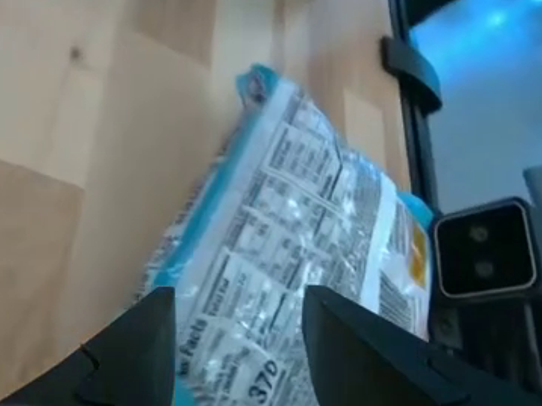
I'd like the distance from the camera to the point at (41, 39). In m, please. 0.158 m
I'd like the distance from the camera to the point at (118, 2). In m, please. 0.187 m
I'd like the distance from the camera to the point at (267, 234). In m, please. 0.150 m
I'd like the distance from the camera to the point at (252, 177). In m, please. 0.156 m
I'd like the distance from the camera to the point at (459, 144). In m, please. 2.397 m
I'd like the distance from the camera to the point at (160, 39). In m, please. 0.196 m
